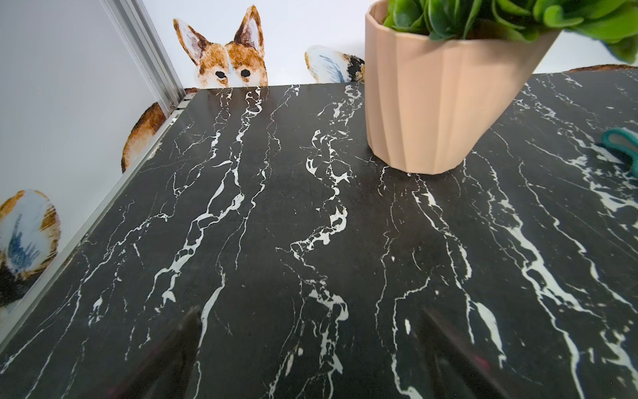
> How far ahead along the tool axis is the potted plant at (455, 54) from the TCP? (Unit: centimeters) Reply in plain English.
Depth-wise, along the approach, the potted plant at (455, 54) lies in front of the fingers by 9.5 centimeters.
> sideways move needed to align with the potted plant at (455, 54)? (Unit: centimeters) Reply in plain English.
The arm's lateral step to align the jaws with the potted plant at (455, 54) is 8.8 centimeters to the right.
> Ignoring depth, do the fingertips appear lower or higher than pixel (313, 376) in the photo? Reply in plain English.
In the photo, the fingertips appear higher than pixel (313, 376).
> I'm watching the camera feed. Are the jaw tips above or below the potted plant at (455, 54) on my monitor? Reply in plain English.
In the picture, the jaw tips are below the potted plant at (455, 54).
